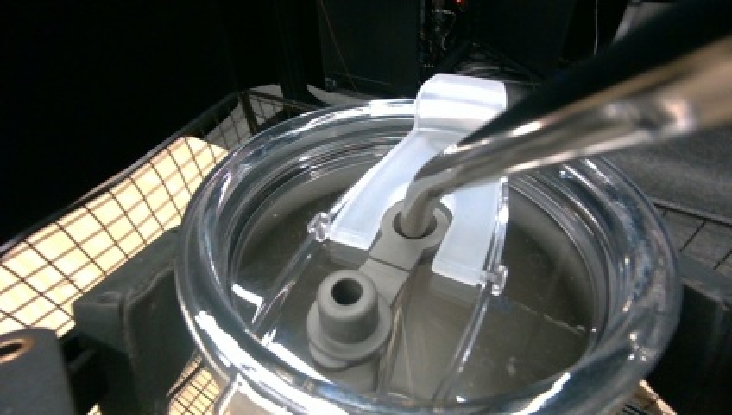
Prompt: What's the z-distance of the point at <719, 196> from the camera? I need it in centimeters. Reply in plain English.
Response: It's roughly 116 cm from the lens.

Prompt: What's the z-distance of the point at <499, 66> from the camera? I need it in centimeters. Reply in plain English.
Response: It's roughly 175 cm from the lens.

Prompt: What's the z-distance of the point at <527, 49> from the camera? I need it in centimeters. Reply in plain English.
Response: It's roughly 163 cm from the lens.

